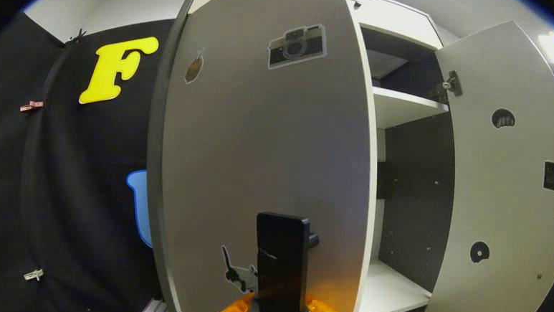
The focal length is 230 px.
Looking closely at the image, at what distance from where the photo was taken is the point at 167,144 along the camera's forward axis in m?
0.26

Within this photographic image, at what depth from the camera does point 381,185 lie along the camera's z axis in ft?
2.08

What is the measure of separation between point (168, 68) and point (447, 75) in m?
0.49

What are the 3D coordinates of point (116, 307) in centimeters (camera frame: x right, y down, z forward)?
(-63.6, 62.2, 53.2)

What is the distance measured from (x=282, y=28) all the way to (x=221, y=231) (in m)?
0.20

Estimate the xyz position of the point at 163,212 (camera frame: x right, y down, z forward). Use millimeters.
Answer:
(-146, 77, 260)

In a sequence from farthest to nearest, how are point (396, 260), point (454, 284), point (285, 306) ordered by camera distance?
point (396, 260)
point (454, 284)
point (285, 306)

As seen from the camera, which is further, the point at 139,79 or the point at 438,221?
the point at 139,79

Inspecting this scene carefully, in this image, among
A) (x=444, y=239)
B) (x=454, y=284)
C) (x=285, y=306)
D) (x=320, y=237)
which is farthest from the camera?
(x=444, y=239)

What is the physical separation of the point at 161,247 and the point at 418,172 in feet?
1.79

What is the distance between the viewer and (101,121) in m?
0.61

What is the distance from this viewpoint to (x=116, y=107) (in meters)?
0.63

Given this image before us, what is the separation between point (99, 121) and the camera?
0.60 m

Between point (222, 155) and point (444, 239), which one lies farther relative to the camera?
point (444, 239)

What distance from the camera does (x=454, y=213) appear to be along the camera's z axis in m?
0.32

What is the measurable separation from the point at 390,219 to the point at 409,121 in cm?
31.3

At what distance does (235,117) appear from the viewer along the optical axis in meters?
0.18

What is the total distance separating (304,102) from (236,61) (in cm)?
9.0

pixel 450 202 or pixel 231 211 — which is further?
pixel 450 202

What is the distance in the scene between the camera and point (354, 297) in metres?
0.11

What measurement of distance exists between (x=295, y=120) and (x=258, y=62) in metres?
0.07

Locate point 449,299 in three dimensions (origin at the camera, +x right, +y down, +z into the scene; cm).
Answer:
(33.2, 28.1, 25.4)

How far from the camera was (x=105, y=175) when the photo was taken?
59.6cm
